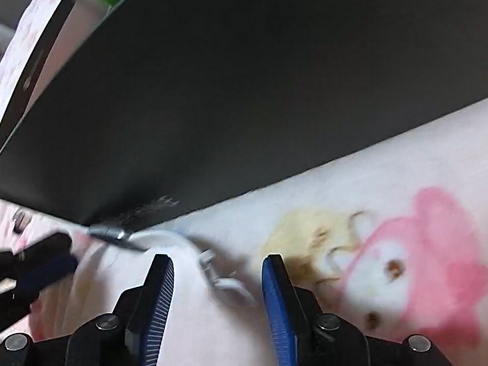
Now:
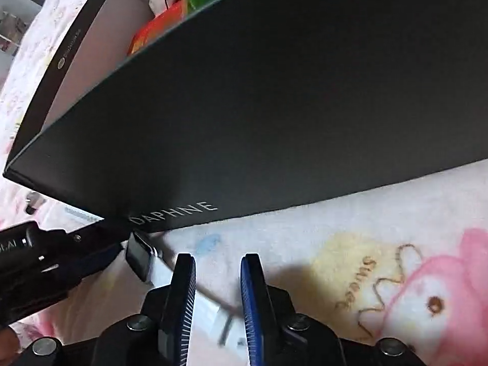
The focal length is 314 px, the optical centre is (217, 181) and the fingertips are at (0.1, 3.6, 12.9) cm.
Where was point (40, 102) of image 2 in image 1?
[7, 122]
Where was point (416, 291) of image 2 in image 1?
[373, 256]
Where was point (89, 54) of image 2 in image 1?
[48, 71]
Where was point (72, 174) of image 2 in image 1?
[42, 185]
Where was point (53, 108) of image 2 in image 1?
[16, 125]
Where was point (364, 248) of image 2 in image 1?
[316, 220]
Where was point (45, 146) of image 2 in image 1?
[10, 162]
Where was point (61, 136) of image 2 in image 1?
[23, 150]
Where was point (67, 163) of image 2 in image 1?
[35, 175]
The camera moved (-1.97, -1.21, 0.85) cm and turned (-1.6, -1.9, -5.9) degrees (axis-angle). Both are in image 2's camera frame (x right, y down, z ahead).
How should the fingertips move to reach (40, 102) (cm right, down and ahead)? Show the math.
In image 1: (7, 122)
Lens distortion: too large to triangulate
Depth by eye: about 19.6 cm
Right of the camera: about -12.8 cm
Down from the camera: about -5.7 cm
Offset = (right, down, depth) - fingertips = (-12.8, -5.7, 19.6) - (0.1, 3.6, 12.9) = (-12.9, -9.3, 6.7) cm
Would the fingertips close on that exact spot? no
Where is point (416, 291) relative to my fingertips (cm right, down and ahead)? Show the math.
In image 1: (373, 256)
Lens distortion: too large to triangulate
Depth by eye: about 11.3 cm
Right of the camera: about 8.9 cm
Down from the camera: about 4.9 cm
Offset = (right, down, depth) - fingertips = (8.9, 4.9, 11.3) - (0.1, 3.6, 12.9) = (8.8, 1.3, -1.6) cm
Would the fingertips close on that exact spot? no
